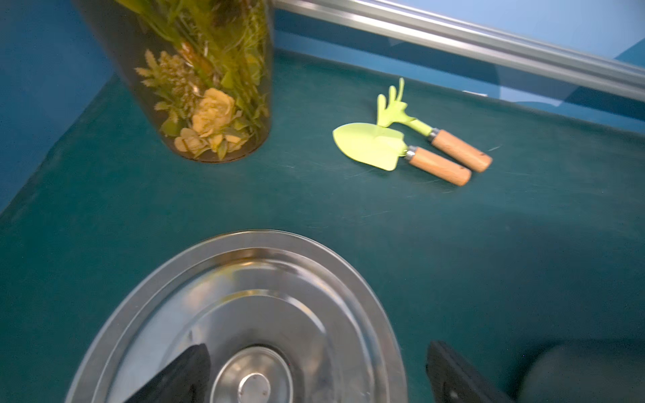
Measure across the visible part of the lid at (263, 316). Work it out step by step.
Real size ≈ 23.2 cm
Edges: (111, 316), (386, 316)
Apparent size = 386 - 111 = 275 px
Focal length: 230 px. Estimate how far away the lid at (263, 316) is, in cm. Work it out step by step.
Depth = focal length × real size / apparent size = 230 × 23.2 / 275 = 19.4 cm
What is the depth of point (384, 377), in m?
0.187
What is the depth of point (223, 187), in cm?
25.2
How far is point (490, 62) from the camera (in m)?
0.385
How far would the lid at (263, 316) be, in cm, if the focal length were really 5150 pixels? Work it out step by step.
Depth = focal length × real size / apparent size = 5150 × 23.2 / 275 = 434.5 cm
